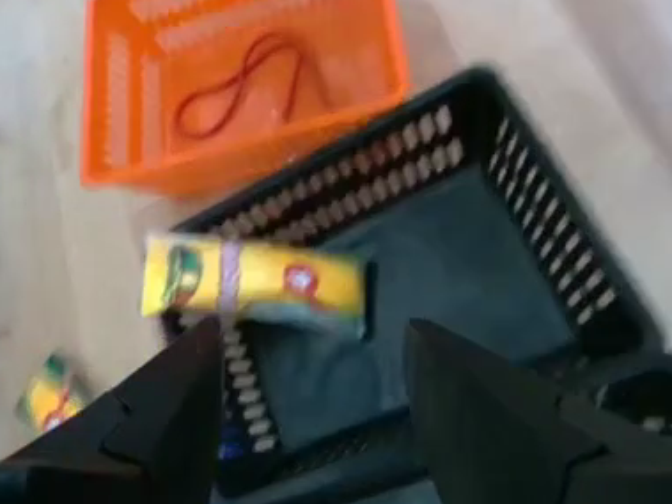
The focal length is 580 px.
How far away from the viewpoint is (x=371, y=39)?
0.29 m

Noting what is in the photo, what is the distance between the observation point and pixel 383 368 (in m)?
0.25

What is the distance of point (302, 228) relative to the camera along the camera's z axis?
0.840 feet

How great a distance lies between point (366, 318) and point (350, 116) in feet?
0.29

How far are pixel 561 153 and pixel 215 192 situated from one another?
0.529ft

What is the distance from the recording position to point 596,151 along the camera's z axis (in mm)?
249

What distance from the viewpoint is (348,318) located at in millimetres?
239

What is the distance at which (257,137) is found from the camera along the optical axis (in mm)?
229

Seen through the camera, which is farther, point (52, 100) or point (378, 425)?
point (52, 100)

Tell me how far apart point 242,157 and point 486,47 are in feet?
0.41

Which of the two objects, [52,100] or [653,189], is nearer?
[653,189]

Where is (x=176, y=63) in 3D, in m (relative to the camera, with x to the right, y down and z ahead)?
(-0.093, -0.110, 0.321)

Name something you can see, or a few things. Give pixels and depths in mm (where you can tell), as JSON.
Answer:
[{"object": "yellow crayon pack", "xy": [254, 283], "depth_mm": 220}, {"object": "red rubber band", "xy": [236, 86]}]

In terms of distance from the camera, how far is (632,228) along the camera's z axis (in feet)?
0.78

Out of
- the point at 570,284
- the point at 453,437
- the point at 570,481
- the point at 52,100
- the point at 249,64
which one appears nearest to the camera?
the point at 570,481

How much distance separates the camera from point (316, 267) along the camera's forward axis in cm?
23.3

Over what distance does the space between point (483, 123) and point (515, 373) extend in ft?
0.53

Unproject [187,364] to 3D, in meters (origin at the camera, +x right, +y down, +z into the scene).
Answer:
(-0.022, 0.016, 0.082)
